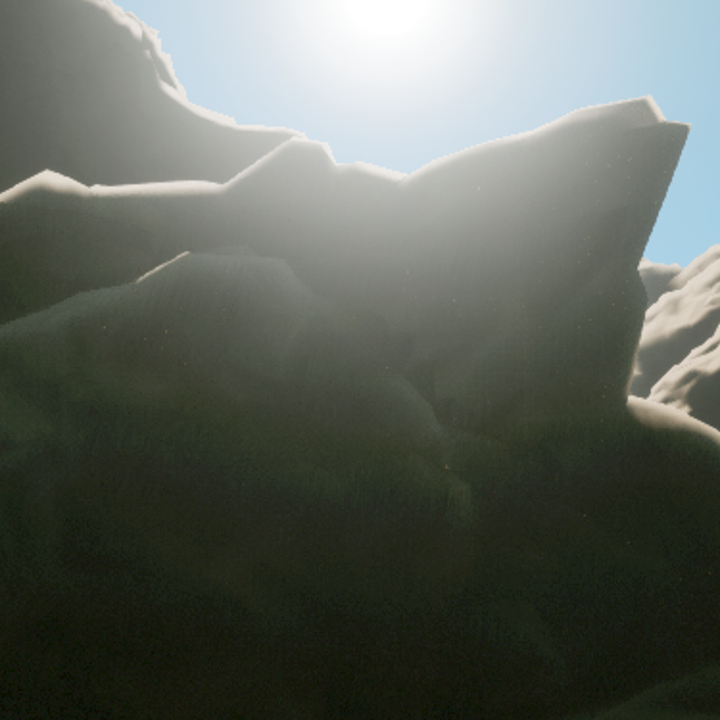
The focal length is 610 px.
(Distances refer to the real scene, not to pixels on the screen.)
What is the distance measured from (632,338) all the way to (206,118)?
127 ft

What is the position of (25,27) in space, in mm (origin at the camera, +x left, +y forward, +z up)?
(16354, 34217, 15973)

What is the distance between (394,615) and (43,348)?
3.46 m

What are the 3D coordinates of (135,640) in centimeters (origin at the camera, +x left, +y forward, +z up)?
(182, 479, -228)

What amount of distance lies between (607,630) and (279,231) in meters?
5.15

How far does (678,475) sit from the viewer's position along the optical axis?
5.64 meters

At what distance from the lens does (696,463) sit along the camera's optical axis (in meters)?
5.65

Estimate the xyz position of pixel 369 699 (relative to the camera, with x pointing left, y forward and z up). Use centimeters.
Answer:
(-8, 454, -271)

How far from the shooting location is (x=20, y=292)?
7.17 m

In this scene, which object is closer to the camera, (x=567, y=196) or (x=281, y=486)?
(x=281, y=486)

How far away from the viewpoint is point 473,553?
490 centimetres

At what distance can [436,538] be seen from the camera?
4.62m

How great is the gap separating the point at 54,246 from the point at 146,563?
13.3 feet

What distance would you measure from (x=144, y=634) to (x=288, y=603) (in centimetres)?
123

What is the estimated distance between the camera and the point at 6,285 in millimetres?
7121

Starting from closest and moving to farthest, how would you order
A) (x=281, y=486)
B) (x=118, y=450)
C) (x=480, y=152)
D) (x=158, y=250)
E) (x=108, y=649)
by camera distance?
(x=281, y=486) → (x=118, y=450) → (x=108, y=649) → (x=480, y=152) → (x=158, y=250)

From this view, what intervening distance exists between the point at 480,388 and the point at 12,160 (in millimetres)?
34711

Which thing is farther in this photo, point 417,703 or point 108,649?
point 108,649

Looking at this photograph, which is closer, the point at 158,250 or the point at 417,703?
the point at 417,703

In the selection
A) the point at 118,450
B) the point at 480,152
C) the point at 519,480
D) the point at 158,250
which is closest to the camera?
the point at 118,450

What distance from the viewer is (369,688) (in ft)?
14.8

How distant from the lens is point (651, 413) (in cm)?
585

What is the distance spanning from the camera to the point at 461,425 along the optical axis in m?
6.16
